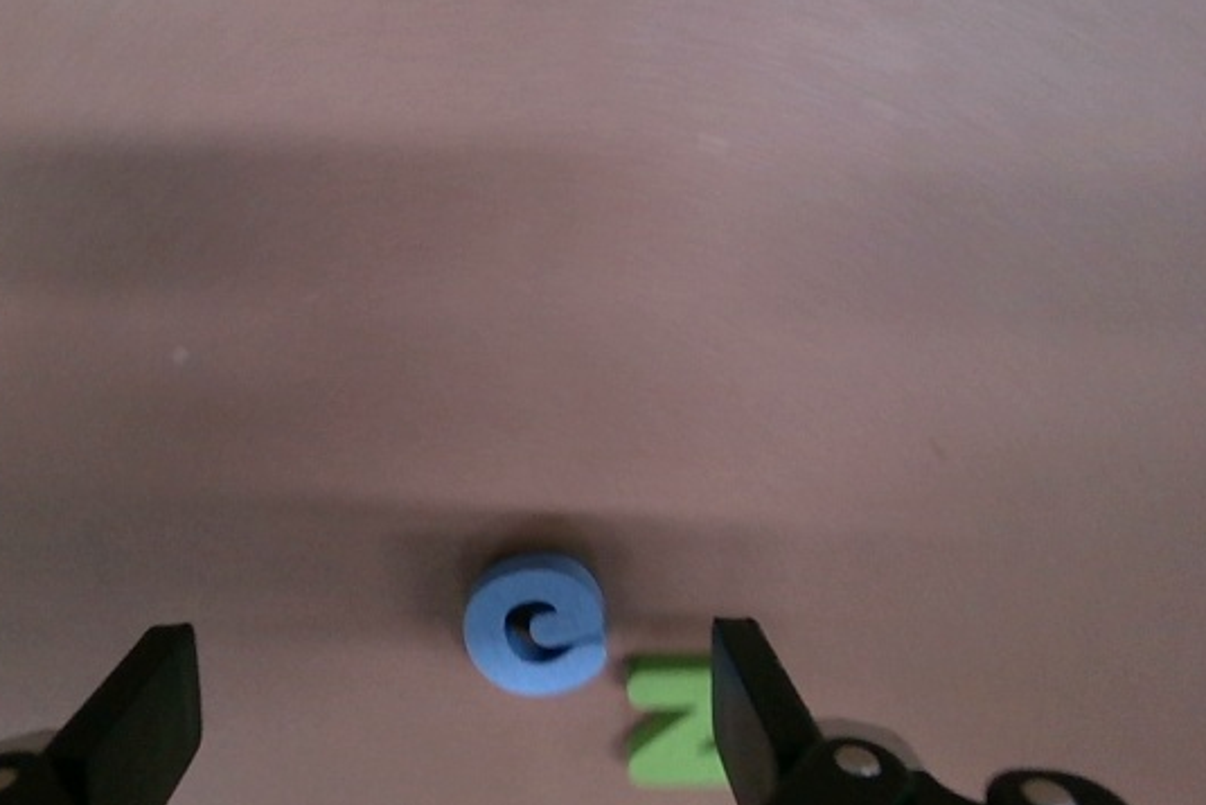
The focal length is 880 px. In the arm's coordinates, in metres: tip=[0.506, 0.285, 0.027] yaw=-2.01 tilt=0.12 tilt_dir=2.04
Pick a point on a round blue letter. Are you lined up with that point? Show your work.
Round blue letter: at (535, 623)
Where the gripper would land: (472, 556)
Gap right in the picture ≈ 0.014 m
Gap up in the picture ≈ -0.012 m
Picture right, in the arm's axes = (cos(yaw), sin(yaw)) = (cos(-2.01), sin(-2.01)) = (-0.425, -0.905)
Picture up, in the arm's axes = (-sin(yaw), cos(yaw)) = (0.905, -0.425)
Move = gap right · picture right + gap up · picture up = 0.014 · (-0.425, -0.905) + (-0.012) · (0.905, -0.425) = (-0.017, -0.008) m
Target = tip + move = (0.506, 0.285) + (-0.017, -0.008) = (0.489, 0.277) m
Length of the move = √((-0.017)² + (-0.008)²) = 0.019 m
Lined up (within 0.02 m)? 0.019 < 0.02, so yes
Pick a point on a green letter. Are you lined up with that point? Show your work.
Green letter: at (666, 724)
Where the gripper would land: (472, 556)
Gap right in the picture ≈ 0.043 m
Gap up in the picture ≈ -0.038 m
Picture right, in the arm's axes = (cos(yaw), sin(yaw)) = (cos(-2.01), sin(-2.01)) = (-0.425, -0.905)
Picture up, in the arm's axes = (-sin(yaw), cos(yaw)) = (0.905, -0.425)
Move = gap right · picture right + gap up · picture up = 0.043 · (-0.425, -0.905) + (-0.038) · (0.905, -0.425) = (-0.053, -0.023) m
Target = tip + move = (0.506, 0.285) + (-0.053, -0.023) = (0.453, 0.262) m
Length of the move = √((-0.053)² + (-0.023)²) = 0.058 m
Lined up (within 0.02 m)? 0.058 ≥ 0.02, so no
